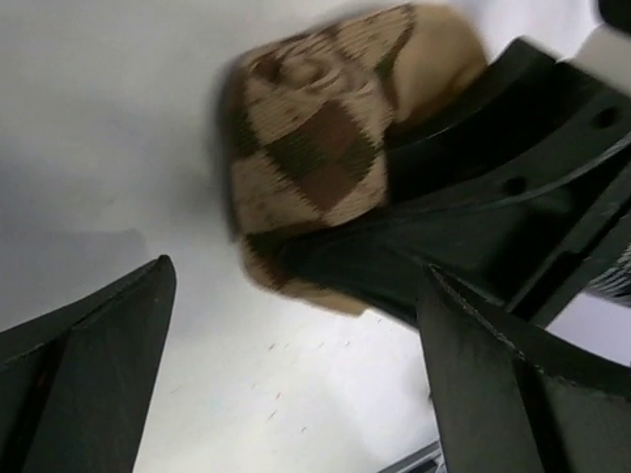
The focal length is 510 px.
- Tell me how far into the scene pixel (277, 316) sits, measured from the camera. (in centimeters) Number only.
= 24.9
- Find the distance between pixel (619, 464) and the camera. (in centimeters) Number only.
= 5.7
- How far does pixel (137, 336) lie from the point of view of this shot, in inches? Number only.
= 4.8
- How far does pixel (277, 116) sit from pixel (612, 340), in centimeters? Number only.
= 70.1
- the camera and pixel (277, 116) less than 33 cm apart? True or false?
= true
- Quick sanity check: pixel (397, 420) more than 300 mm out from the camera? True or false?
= true
